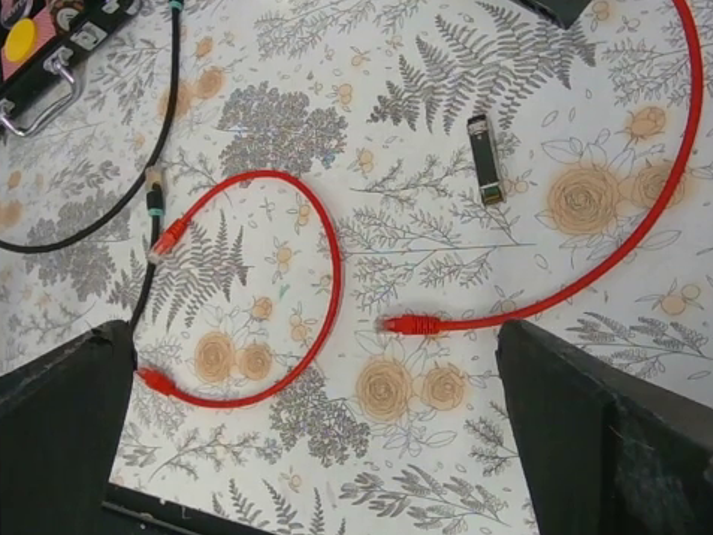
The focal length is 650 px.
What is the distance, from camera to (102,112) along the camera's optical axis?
2.037ft

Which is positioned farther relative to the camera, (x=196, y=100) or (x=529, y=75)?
(x=196, y=100)

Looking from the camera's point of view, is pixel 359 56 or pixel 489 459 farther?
pixel 359 56

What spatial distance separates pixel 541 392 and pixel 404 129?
354 millimetres

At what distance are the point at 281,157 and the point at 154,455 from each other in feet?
0.848

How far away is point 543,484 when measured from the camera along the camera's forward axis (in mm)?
125

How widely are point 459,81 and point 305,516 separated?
0.314 meters

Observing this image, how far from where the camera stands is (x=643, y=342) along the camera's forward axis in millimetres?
363

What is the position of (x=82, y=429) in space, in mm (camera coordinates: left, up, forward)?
(50, -29, 115)

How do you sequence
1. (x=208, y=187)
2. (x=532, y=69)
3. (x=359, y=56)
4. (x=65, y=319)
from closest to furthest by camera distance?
(x=532, y=69), (x=359, y=56), (x=208, y=187), (x=65, y=319)

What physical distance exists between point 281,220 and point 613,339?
0.248 m

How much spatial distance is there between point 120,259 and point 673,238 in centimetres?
43.9

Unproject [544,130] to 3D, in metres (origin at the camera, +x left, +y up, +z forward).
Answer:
(-0.117, 0.086, 0.409)

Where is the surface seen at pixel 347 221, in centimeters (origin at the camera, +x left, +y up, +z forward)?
(0.7, 3.3, 46.6)

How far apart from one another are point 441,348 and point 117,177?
0.358 m

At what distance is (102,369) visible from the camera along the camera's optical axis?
126mm

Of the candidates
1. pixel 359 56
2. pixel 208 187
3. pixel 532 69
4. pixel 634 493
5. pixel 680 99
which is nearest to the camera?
pixel 634 493

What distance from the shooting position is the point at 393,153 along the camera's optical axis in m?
0.458

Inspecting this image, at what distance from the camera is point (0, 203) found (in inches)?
26.70

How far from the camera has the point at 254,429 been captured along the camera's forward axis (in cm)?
47.2

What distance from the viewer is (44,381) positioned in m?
0.101

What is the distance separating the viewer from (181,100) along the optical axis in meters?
0.571

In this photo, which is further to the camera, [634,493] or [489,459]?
[489,459]
